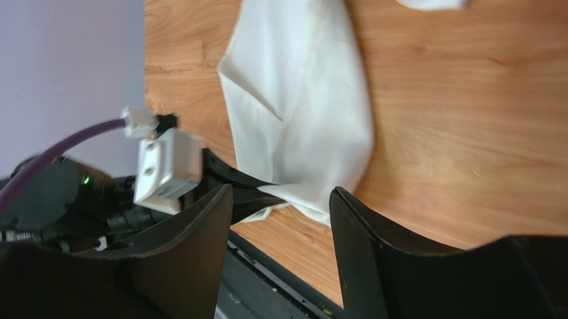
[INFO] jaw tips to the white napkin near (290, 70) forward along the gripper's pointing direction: 21 centimetres.
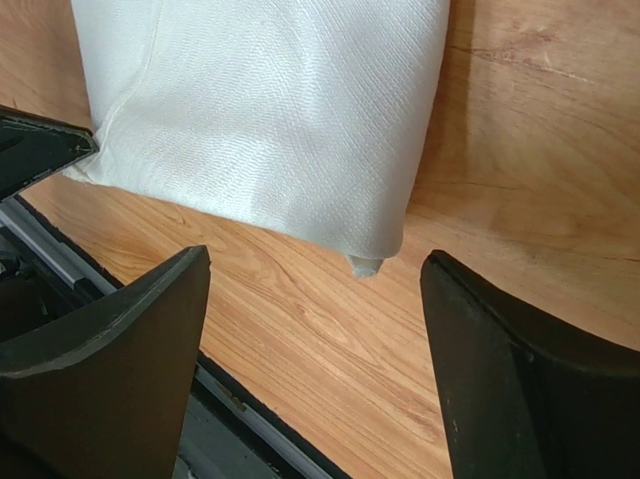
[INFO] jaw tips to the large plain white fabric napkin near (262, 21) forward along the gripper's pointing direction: 9 centimetres.
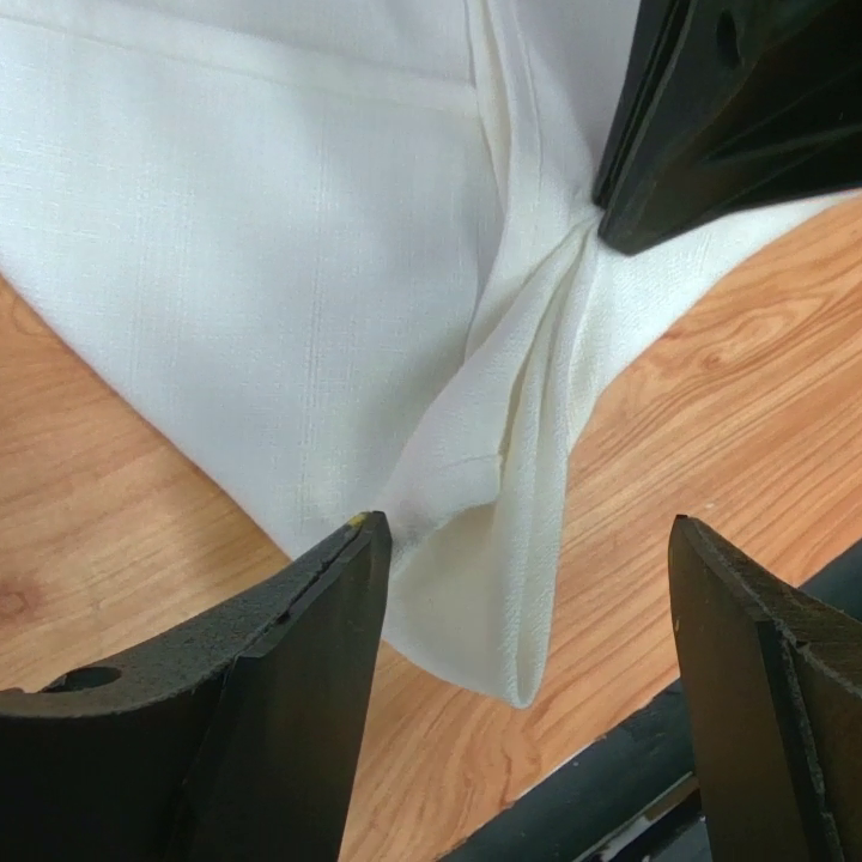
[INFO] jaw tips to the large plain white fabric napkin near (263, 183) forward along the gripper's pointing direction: 8 centimetres.
